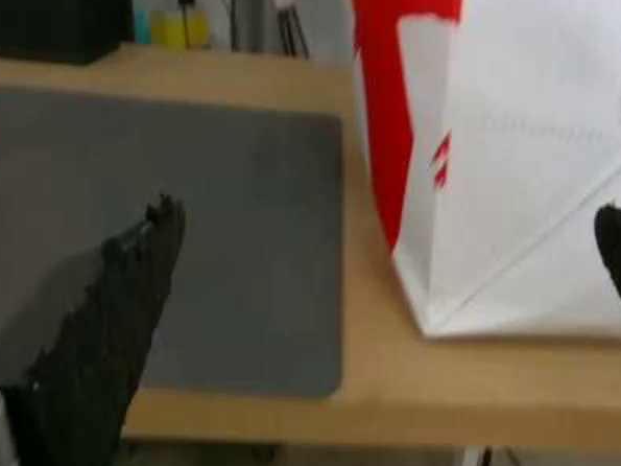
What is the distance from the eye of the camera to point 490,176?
26.0 centimetres

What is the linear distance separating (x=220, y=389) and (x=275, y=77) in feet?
1.707

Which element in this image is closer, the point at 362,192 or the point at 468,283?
the point at 468,283

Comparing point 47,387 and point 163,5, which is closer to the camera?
point 47,387

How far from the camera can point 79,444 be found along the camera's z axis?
84 millimetres

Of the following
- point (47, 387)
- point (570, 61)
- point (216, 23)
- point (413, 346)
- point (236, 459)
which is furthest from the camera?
point (216, 23)

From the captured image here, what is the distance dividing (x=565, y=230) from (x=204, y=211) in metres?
0.262

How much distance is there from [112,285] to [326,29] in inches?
116.81

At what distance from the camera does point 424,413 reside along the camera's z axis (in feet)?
0.859

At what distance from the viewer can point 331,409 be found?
26.1 centimetres

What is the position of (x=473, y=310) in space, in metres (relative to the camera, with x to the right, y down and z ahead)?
(0.093, 0.033, 0.282)

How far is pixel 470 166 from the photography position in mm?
261

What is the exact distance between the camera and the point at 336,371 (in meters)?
0.275

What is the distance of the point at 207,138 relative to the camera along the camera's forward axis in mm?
522

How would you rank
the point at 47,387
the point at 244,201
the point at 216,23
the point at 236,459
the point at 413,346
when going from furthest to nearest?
the point at 216,23, the point at 236,459, the point at 244,201, the point at 413,346, the point at 47,387

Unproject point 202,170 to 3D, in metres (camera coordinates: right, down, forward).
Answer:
(-0.094, -0.042, 0.459)

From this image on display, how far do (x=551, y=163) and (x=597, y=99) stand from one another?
0.106ft

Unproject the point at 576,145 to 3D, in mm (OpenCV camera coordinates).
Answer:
(138, -34, 251)

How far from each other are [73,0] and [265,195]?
0.428 metres

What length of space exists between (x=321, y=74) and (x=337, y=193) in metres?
0.344

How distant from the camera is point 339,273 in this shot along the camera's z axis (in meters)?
0.350

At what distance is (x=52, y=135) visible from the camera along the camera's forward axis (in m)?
0.498
